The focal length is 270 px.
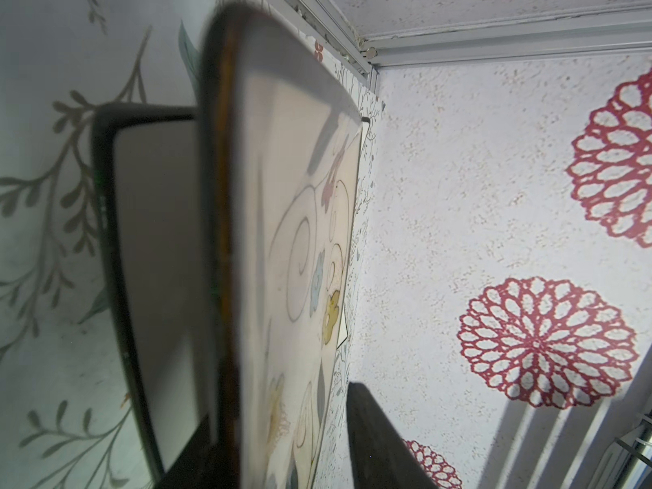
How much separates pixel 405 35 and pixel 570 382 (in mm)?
542

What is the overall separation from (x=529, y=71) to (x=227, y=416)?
503 mm

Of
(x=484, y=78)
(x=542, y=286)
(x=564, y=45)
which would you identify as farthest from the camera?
(x=542, y=286)

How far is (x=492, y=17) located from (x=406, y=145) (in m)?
0.17

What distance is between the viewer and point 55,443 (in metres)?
0.09

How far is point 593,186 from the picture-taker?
0.40 metres

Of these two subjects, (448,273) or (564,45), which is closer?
(564,45)

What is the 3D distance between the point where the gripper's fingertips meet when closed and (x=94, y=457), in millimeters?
87

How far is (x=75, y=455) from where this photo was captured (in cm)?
9.4

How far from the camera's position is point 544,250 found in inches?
17.13

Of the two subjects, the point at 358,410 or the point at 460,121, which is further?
the point at 460,121

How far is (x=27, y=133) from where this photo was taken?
0.218ft

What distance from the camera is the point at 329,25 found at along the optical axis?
10.26 inches

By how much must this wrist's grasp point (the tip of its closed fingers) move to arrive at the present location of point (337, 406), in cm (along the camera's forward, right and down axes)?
(41.4, 2.8, 22.6)

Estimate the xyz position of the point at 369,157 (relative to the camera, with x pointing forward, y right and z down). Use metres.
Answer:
(0.402, 0.059, -0.117)

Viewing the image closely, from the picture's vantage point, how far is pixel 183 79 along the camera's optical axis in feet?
0.35

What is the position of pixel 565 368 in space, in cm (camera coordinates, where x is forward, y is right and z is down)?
(46.3, 36.0, 17.6)

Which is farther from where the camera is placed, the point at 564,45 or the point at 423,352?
the point at 423,352

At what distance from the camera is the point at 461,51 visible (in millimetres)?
395

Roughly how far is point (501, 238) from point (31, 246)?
20.34 inches

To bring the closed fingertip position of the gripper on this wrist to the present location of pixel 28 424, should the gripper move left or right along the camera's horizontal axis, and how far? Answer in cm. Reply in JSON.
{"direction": "left", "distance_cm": 8.4}

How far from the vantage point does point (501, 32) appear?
1.203 feet

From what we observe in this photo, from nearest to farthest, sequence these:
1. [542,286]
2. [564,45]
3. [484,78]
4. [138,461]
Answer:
[138,461] < [564,45] < [484,78] < [542,286]

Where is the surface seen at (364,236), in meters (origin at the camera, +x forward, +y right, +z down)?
(0.468, 0.061, -0.013)

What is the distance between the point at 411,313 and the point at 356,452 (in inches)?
18.97

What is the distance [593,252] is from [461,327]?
0.658 ft

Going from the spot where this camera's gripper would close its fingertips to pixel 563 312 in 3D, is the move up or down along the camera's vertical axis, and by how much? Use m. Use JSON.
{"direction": "down", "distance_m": 0.043}
